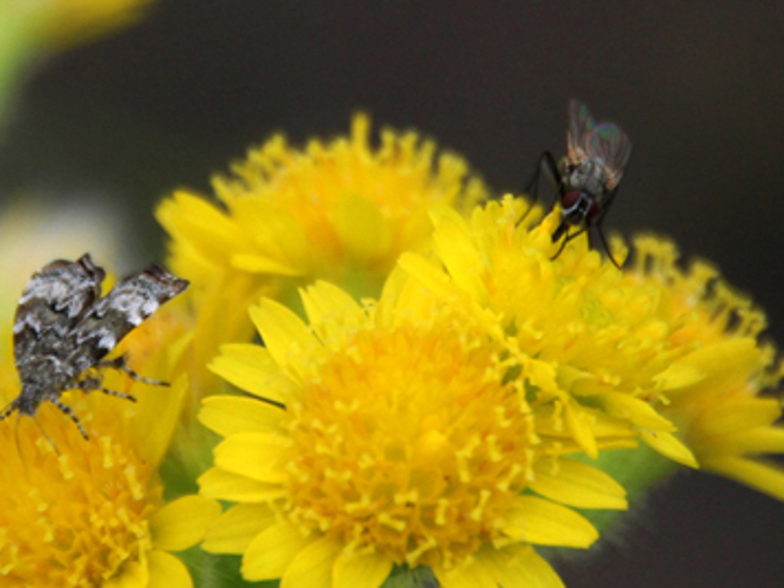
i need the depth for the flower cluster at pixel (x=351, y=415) Roughly 100 mm.
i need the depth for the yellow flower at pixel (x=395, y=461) Roughly 100 mm.
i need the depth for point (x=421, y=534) Roughly 98 mm.
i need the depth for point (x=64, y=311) Roughly 108 mm.
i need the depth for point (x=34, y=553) Roughly 103 mm.
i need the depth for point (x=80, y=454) Roughly 105 mm.
